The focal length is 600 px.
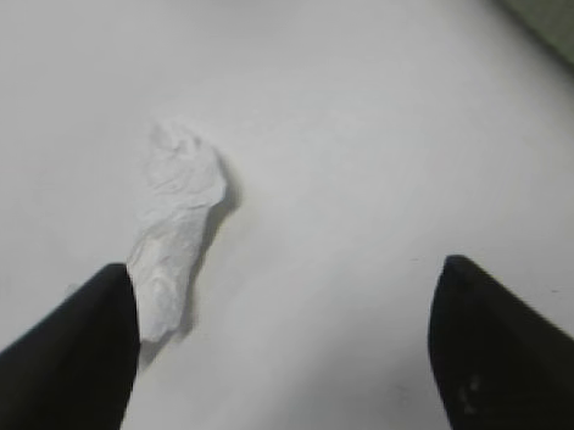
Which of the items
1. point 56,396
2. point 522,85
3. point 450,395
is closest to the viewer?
point 56,396

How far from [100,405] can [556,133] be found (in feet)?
0.749

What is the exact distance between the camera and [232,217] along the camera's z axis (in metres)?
0.289

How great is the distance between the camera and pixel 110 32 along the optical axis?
30.5cm

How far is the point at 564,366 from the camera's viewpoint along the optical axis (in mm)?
81

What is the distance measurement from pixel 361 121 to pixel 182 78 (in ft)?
0.302

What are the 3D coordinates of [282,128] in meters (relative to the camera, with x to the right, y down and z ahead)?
(-0.002, -0.042, 0.286)

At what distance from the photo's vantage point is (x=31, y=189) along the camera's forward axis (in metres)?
0.308

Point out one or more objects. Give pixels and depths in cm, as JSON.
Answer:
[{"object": "table", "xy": [284, 279], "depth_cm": 28.3}]

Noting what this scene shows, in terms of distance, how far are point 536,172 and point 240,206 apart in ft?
0.445

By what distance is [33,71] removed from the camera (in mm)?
311

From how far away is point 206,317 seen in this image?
290 mm

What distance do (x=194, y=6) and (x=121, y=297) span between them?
0.222 m

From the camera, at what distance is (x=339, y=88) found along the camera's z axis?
0.281m

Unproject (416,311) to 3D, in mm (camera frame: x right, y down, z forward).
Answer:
(58, 43, 272)

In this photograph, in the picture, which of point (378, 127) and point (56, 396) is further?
point (378, 127)

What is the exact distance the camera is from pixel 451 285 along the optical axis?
4.22 inches

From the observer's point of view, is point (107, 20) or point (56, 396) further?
point (107, 20)
